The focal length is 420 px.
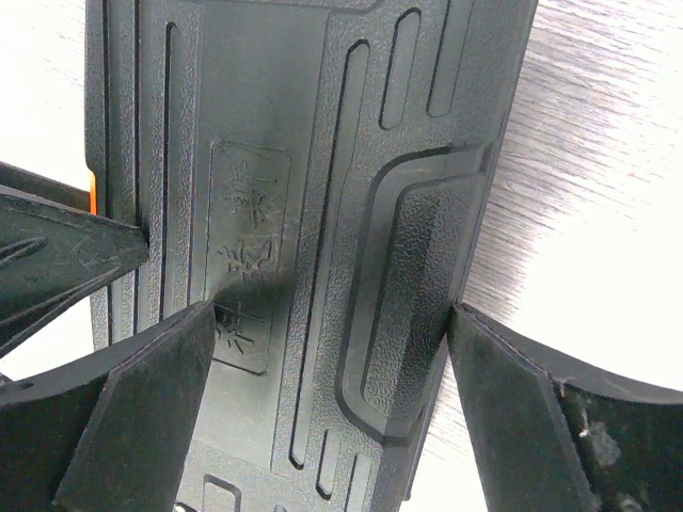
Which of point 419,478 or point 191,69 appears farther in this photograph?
point 419,478

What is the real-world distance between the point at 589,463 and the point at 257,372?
0.108 m

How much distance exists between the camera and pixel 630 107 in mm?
147

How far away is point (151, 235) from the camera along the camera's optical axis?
0.494 feet

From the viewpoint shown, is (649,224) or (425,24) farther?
(649,224)

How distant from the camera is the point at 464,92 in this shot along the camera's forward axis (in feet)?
0.354

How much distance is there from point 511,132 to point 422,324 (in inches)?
3.44

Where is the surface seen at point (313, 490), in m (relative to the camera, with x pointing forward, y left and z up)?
(0.155, 0.008, -0.085)

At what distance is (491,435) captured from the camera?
0.106 meters

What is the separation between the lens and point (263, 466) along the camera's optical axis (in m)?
0.159

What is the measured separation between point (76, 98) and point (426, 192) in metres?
0.209

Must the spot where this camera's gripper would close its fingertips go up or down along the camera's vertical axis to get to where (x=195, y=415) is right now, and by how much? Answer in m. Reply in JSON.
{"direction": "down", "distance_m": 0.030}

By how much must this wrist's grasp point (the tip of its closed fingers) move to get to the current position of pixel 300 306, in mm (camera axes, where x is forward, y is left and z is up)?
(-12, 9, 3)

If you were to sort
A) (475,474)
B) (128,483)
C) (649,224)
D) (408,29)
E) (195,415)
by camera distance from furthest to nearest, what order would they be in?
(475,474)
(649,224)
(195,415)
(408,29)
(128,483)

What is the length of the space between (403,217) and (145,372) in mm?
77

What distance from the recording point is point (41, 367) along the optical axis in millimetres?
292

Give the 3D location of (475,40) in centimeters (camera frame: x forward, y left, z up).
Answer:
(10.5, -3.5, 5.6)

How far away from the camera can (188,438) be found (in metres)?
0.122

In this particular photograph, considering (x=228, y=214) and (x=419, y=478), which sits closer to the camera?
(x=228, y=214)

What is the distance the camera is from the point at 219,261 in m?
0.144

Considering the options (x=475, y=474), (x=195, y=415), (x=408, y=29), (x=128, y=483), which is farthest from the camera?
(x=475, y=474)

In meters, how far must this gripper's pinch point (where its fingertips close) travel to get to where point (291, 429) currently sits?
0.045

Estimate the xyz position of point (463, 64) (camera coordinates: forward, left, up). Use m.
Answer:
(0.107, -0.033, 0.050)

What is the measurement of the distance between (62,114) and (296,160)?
181mm

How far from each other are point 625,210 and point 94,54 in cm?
19.8

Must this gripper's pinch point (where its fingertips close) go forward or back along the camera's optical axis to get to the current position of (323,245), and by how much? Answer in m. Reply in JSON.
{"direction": "back", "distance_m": 0.020}

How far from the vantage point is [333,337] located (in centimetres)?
13.6
